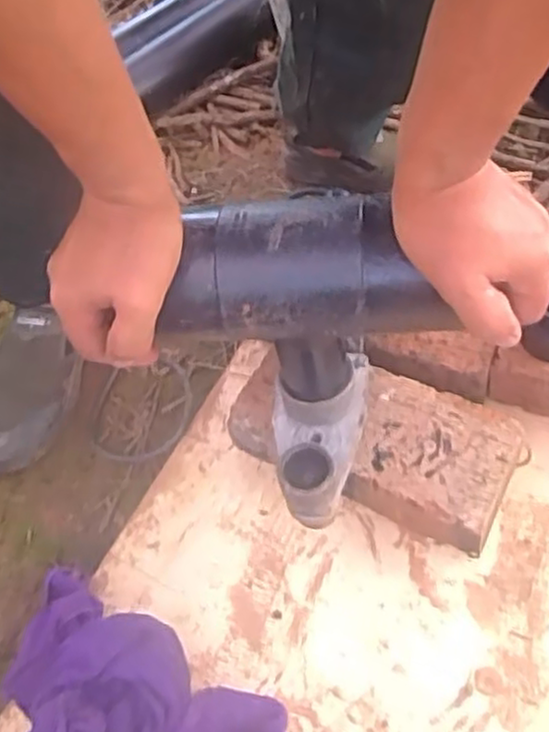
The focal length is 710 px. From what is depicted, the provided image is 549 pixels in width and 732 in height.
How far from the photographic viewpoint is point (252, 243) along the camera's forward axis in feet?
1.407

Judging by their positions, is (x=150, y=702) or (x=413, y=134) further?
(x=150, y=702)

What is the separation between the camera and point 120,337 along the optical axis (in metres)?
0.428

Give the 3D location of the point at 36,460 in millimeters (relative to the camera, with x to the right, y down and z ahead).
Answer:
(-233, 87, 716)

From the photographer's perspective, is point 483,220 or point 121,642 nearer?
point 483,220

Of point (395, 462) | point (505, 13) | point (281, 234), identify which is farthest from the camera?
point (395, 462)

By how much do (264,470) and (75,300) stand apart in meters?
0.277

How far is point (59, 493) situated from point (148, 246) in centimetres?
36.9

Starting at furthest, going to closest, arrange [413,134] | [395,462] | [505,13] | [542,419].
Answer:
1. [542,419]
2. [395,462]
3. [413,134]
4. [505,13]

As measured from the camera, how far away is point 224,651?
21.95 inches

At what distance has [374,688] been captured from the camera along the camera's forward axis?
52.5cm

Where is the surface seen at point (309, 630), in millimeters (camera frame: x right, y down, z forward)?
(26, 191, 558)

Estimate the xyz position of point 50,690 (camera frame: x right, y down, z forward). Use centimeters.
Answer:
(-13.9, 19.7, 47.4)

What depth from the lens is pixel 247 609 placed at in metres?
0.572

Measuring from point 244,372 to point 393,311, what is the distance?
0.977 ft

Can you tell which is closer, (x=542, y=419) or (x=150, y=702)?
(x=150, y=702)

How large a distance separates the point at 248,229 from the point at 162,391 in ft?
1.122

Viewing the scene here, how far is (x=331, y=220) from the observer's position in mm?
423

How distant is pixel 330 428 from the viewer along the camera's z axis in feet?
1.796

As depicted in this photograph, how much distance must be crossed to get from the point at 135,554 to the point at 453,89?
0.454 metres

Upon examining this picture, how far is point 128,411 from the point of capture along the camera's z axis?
73.9 cm

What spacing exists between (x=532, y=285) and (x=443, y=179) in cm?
8.6

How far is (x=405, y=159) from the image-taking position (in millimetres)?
380
